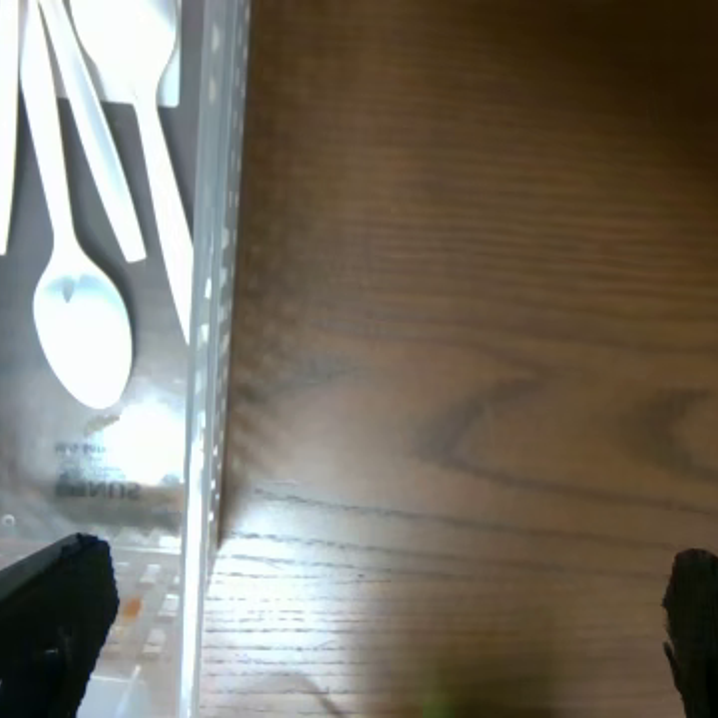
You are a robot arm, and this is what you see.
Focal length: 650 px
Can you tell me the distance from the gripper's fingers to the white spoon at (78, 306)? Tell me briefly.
My estimate: 211 mm.

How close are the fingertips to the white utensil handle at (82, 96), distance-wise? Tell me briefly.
Around 229 mm to the white utensil handle at (82, 96).

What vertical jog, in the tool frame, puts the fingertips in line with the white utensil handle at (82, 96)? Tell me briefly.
It's 59 mm up in the gripper's frame.

